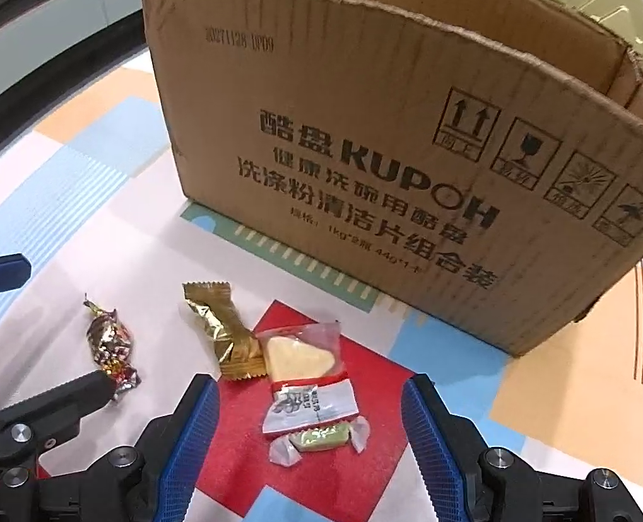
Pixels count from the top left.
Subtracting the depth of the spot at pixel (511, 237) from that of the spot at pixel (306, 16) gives -0.028 m.
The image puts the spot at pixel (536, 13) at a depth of 0.171 m.
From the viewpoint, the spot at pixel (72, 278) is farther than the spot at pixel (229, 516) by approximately 0.062 m.
